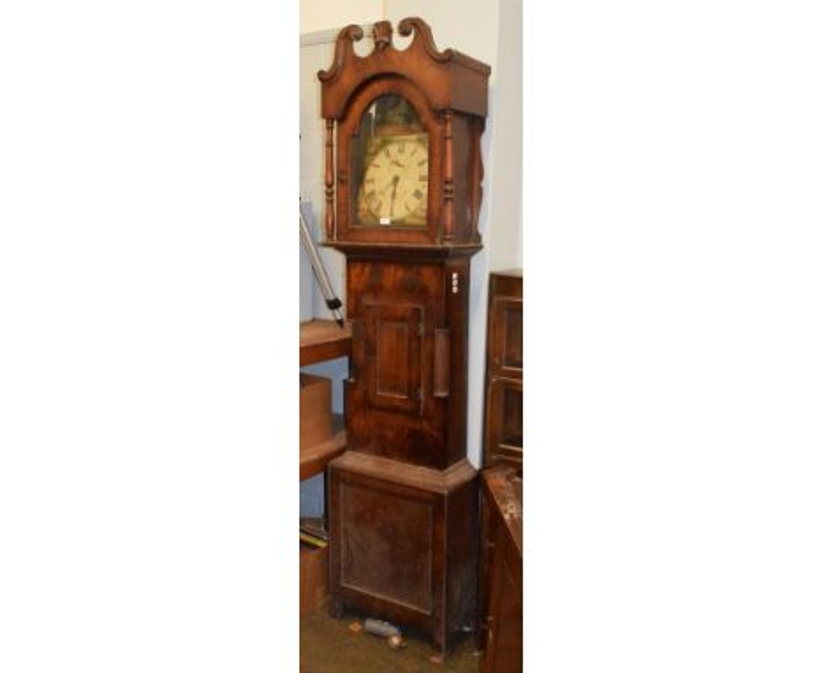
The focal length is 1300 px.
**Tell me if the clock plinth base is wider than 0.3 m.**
yes

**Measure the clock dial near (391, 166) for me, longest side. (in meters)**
0.47

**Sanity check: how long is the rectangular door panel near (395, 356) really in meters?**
0.39

